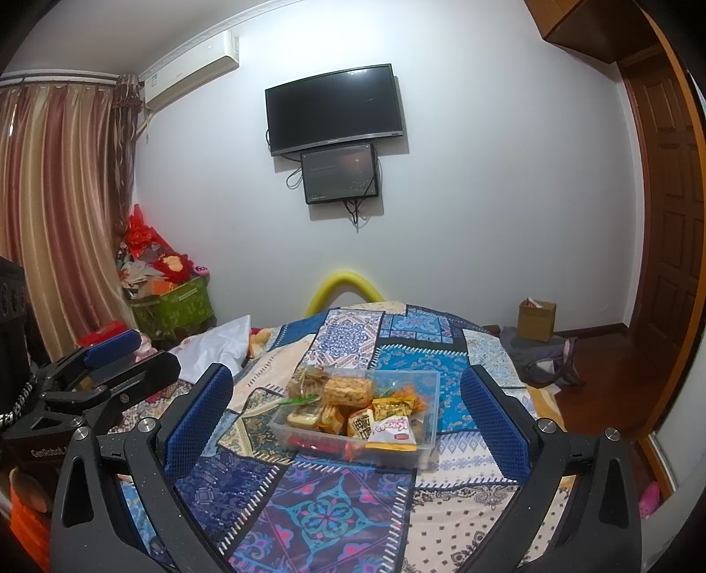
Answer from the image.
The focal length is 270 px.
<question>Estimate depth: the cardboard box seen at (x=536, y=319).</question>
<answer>Maybe 111.2 cm.</answer>
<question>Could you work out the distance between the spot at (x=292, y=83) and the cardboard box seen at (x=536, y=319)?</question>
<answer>Best guess: 178.0 cm.</answer>
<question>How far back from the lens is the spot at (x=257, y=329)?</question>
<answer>It's 99.7 cm away.</answer>
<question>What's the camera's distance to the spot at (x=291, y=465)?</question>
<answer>Looks like 37.1 cm.</answer>
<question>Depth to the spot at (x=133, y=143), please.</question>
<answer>I'd say 142.9 cm.</answer>
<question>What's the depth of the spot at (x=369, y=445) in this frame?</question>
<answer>The spot at (x=369, y=445) sits about 31.8 cm away.</answer>
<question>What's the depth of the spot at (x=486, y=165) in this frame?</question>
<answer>I'd say 118.8 cm.</answer>
